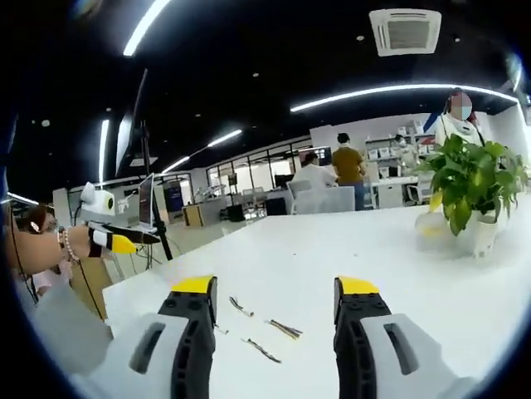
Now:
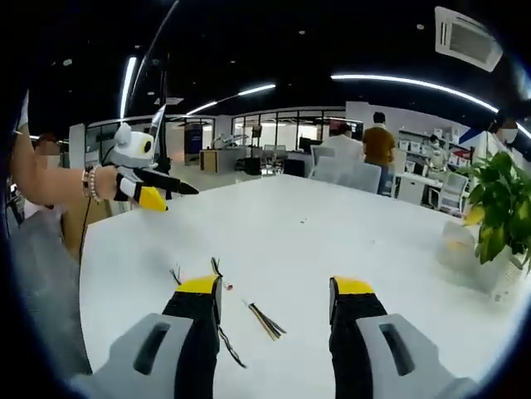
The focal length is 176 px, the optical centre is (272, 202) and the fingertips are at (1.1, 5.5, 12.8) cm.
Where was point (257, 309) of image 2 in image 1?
[277, 323]
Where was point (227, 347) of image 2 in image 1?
[263, 352]
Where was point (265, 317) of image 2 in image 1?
[284, 326]
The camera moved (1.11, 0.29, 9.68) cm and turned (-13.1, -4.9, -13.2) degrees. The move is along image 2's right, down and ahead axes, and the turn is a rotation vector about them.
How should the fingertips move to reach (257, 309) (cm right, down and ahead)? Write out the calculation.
Match in image 1: (277, 323)
Lens distortion: too large to triangulate
Depth by eye ≈ 21.7 cm
Right of the camera ≈ -2.2 cm
Down from the camera ≈ 15.2 cm
Offset = (right, down, depth) - fingertips = (-2.2, 15.2, 21.7) - (1.1, 5.5, 12.8) = (-3.3, 9.7, 8.9) cm
Would closing now pinch that exact spot? no
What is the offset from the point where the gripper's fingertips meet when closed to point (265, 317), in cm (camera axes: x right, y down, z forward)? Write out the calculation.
Match in image 1: (284, 326)
Lens distortion: too large to triangulate
Depth by eye ≈ 20.5 cm
Right of the camera ≈ -1.0 cm
Down from the camera ≈ 15.9 cm
Offset = (right, down, depth) - fingertips = (-1.0, 15.9, 20.5) - (1.1, 5.5, 12.8) = (-2.1, 10.4, 7.7) cm
Would closing now pinch that exact spot? no
